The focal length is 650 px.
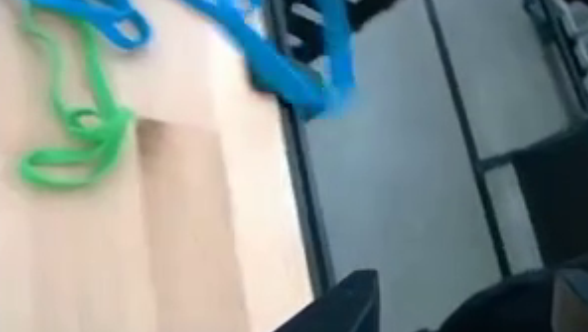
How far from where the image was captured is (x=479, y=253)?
2040mm

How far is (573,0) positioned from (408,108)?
173.5 centimetres

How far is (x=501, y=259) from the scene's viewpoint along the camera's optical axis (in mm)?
2125

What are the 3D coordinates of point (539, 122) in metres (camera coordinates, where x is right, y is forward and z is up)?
(1.134, 2.851, 0.206)

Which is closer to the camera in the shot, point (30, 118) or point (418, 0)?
point (30, 118)

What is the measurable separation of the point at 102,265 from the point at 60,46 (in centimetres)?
10.2

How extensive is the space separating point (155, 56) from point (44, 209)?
107mm

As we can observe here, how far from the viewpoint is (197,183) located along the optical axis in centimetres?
32.4

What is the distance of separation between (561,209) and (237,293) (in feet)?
6.67

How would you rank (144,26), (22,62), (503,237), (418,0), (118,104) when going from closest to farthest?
(22,62)
(118,104)
(144,26)
(503,237)
(418,0)

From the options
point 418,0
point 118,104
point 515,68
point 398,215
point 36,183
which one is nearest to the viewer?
point 36,183

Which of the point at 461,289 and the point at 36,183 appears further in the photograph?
the point at 461,289

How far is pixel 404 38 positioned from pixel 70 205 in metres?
2.16

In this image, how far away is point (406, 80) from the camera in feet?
7.21

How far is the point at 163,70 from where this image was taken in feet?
1.12

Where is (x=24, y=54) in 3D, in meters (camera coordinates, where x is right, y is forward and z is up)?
(-0.111, 0.296, 0.046)

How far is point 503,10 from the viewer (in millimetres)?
3150

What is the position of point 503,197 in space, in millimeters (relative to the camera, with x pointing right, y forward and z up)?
(764, 2258, -114)

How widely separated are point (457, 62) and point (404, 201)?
89.5cm

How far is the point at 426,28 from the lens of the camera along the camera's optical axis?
2471 millimetres

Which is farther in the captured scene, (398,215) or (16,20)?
(398,215)

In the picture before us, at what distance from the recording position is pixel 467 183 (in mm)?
2179

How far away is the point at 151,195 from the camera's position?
0.30 metres
